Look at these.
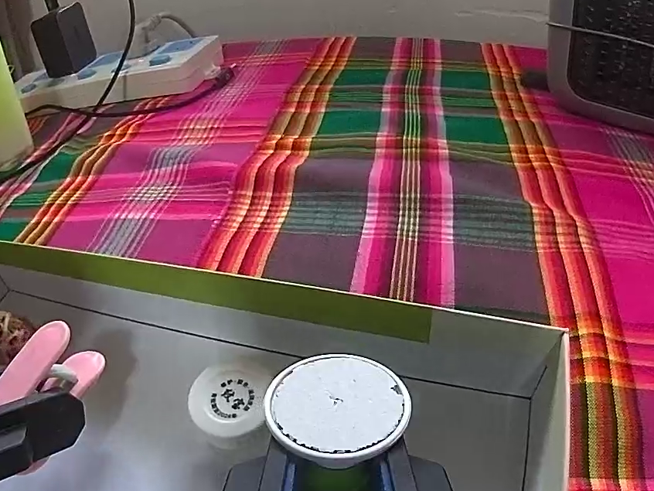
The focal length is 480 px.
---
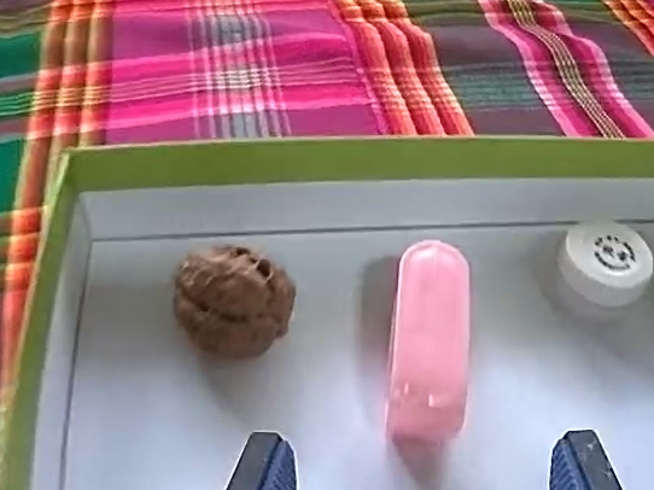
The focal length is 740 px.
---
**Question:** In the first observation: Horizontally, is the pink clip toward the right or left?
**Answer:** left

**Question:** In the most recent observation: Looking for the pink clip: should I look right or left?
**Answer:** right

